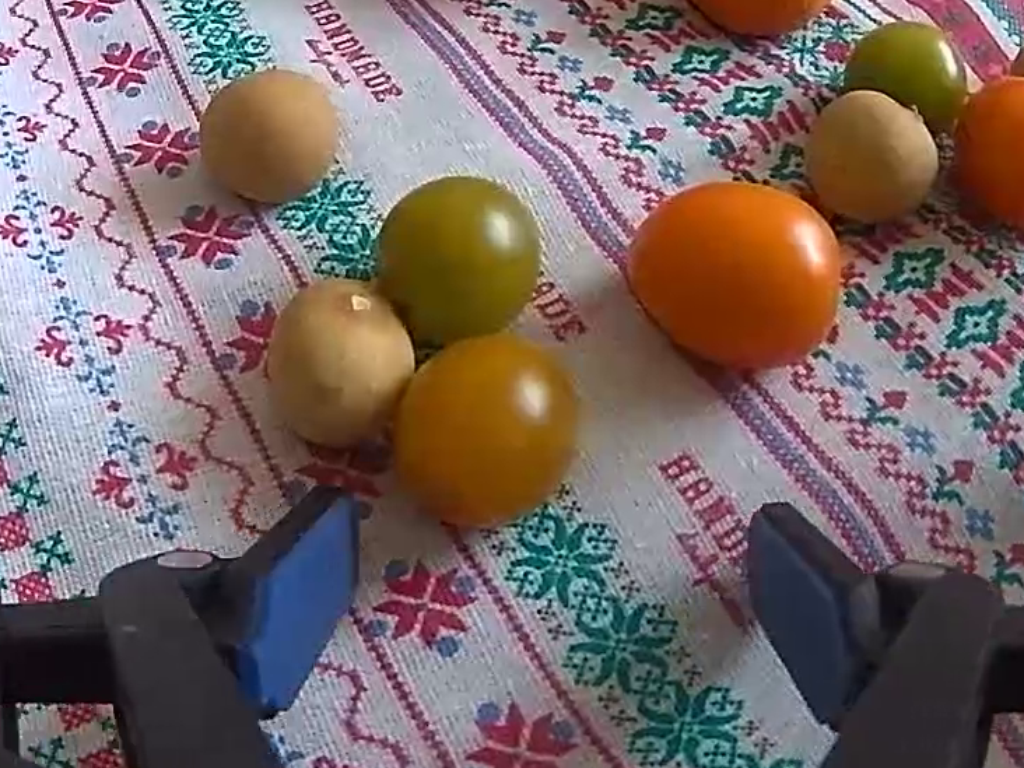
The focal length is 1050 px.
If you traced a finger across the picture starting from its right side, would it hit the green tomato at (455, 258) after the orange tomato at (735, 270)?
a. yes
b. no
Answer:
a
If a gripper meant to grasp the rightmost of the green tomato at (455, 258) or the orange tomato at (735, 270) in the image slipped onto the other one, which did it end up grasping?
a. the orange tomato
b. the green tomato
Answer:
b
